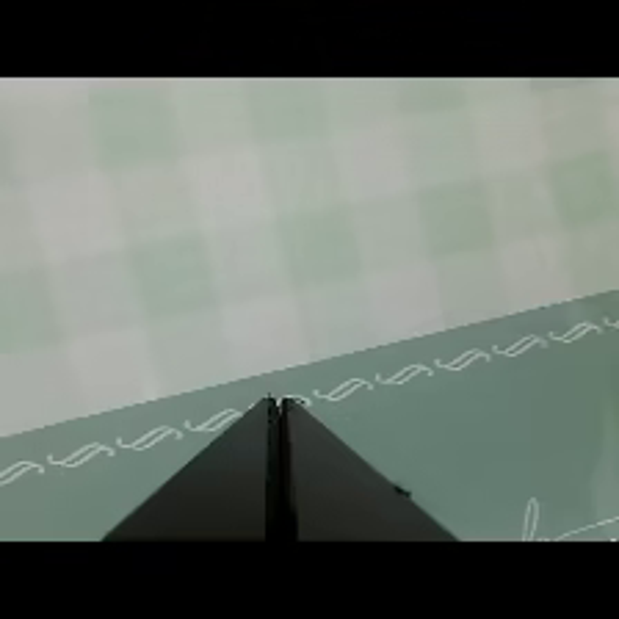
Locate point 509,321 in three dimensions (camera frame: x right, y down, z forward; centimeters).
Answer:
(12.4, 0.1, 37.2)

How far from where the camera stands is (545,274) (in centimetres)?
37.5

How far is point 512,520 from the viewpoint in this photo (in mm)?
378

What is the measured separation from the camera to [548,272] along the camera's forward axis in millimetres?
375

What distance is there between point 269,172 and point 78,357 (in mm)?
135

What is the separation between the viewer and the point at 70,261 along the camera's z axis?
1.075ft

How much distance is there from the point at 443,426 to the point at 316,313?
0.096 meters

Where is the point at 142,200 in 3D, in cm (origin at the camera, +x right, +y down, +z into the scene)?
(-7.3, -6.0, 33.3)

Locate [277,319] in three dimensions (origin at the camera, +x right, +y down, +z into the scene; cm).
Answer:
(-0.6, -0.1, 34.8)

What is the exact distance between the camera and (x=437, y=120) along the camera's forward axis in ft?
1.179

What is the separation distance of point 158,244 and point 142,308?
1.31 inches

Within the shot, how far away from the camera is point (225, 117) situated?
0.338 meters

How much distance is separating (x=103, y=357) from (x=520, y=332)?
22.7 centimetres

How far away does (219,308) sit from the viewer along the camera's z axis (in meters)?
0.342

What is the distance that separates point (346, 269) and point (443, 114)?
0.328 feet

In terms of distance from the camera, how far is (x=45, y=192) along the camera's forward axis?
0.324 meters

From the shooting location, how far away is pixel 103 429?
33.4 cm

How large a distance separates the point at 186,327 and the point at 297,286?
0.061m

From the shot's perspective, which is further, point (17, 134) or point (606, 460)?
point (606, 460)
